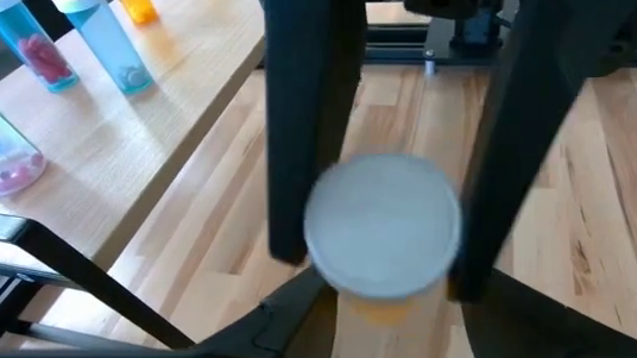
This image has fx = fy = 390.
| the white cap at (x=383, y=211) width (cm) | 2.7 |
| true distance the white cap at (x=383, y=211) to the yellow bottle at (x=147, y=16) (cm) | 36.6 |
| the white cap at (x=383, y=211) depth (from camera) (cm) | 6.7 |
